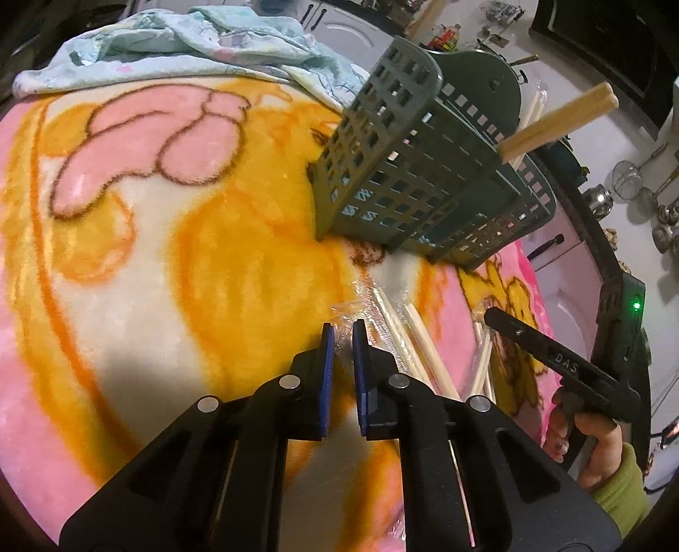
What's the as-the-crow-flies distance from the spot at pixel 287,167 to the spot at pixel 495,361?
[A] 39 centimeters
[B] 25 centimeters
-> [B]
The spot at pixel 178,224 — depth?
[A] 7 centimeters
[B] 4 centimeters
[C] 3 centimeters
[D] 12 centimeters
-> [D]
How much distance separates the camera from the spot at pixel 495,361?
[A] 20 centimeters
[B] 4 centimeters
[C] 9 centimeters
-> [A]
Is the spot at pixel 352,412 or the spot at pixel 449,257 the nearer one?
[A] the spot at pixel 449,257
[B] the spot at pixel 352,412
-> [B]
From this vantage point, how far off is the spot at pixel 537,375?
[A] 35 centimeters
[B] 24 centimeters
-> [B]
